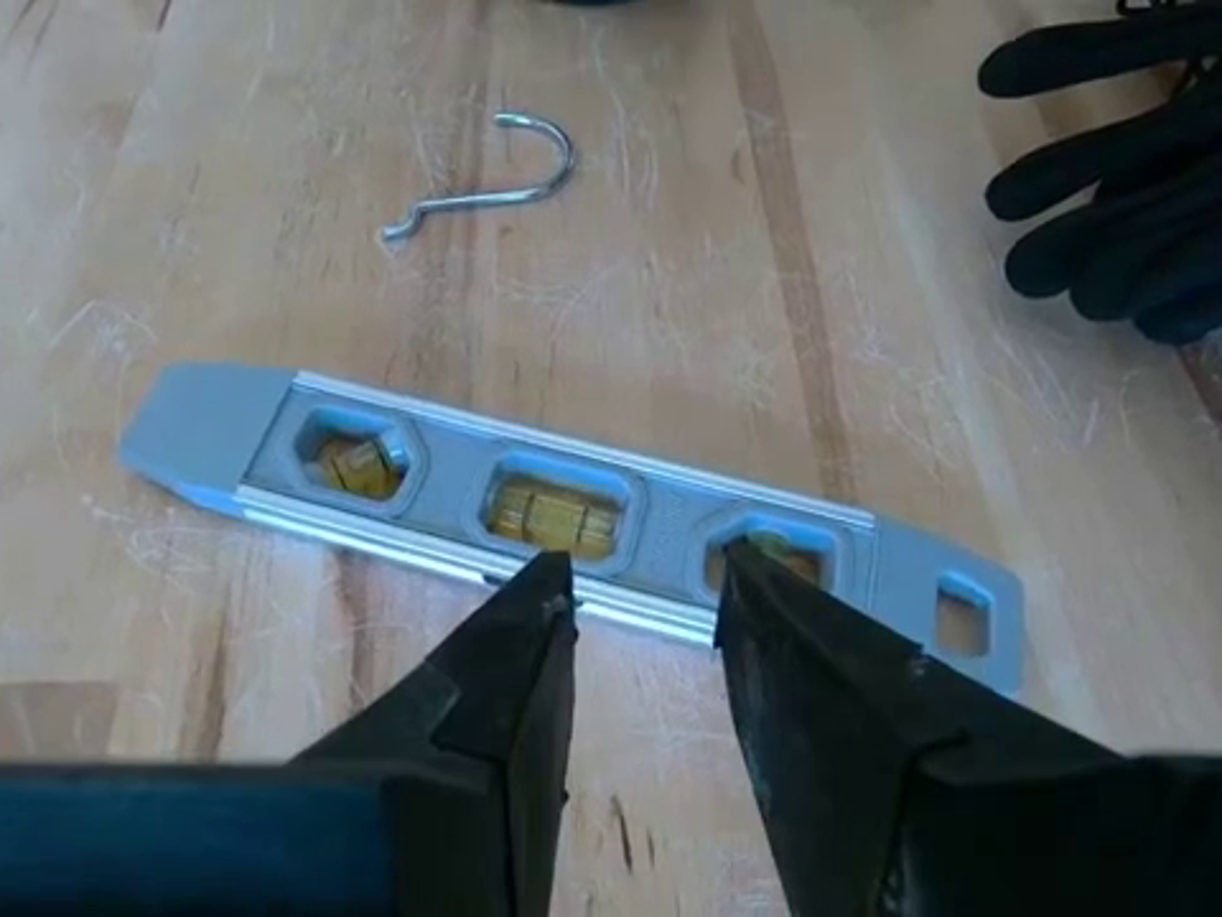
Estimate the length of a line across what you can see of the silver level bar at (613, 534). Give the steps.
True size ≈ 22.6 cm
Edge pixels: (139, 417), (1021, 636)
Size in the image = √((1021 − 139)² + (636 − 417)²) = 909 px
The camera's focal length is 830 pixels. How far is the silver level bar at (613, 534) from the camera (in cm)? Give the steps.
Depth = focal length × true size ÷ size in the image = 830 × 22.6 ÷ 909 = 20.6 cm
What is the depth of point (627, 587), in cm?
19.3
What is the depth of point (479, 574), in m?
0.197
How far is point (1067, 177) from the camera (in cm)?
24.1
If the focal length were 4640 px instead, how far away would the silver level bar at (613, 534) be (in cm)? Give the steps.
Depth = focal length × true size ÷ size in the image = 4640 × 22.6 ÷ 909 = 115.4 cm
